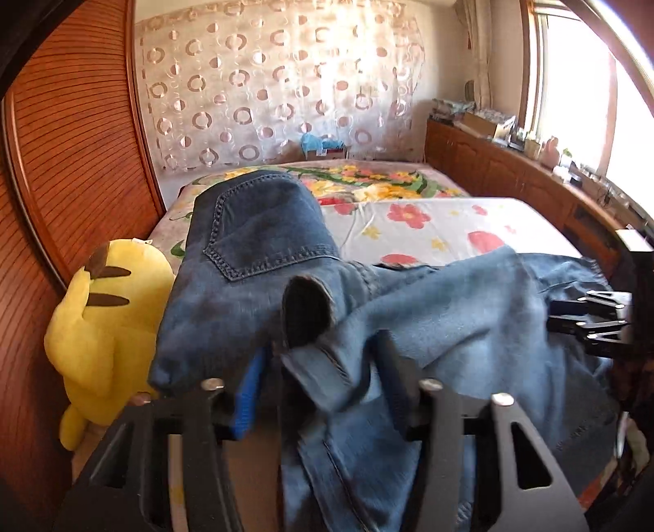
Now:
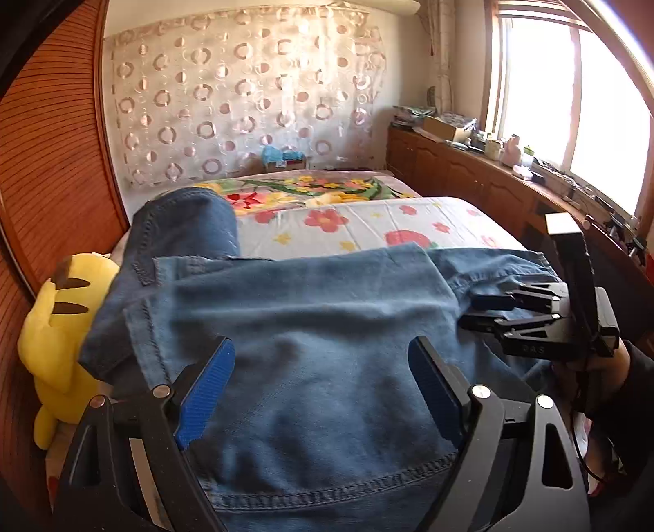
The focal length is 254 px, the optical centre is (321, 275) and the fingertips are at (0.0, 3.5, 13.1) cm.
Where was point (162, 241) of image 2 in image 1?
[242, 228]
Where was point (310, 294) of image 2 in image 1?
[461, 304]
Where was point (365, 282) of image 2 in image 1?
[489, 288]
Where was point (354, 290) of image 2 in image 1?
[484, 297]
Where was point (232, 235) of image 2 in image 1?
[326, 227]
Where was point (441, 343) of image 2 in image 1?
[535, 345]
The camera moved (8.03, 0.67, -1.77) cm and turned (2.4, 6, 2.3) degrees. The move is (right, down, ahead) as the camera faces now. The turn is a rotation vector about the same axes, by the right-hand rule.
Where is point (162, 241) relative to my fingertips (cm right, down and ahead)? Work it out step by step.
Same point in image 1: (242, 228)
Lens distortion: too large to triangulate
Depth ≈ 24.8 cm
Right of the camera ≈ -18.3 cm
Down from the camera ≈ -4.0 cm
Offset = (right, down, depth) - fingertips = (-18.3, -4.0, 24.8) - (0.0, 3.5, 13.1) = (-18.3, -7.5, 11.7) cm
Between the fingers? no
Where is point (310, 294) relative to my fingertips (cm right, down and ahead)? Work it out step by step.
Same point in image 1: (461, 304)
Lens distortion: too large to triangulate
Depth ≈ 19.0 cm
Right of the camera = (x - centre x) × depth / focal length = (310 - 321) × 19.0 / 254 = -0.8 cm
Down from the camera = (y - centre y) × depth / focal length = (294 - 275) × 19.0 / 254 = 1.4 cm
Offset = (right, down, depth) - fingertips = (-0.8, 1.4, 19.0) - (0.0, 3.5, 13.1) = (-0.8, -2.1, 5.9) cm
Between the fingers? no
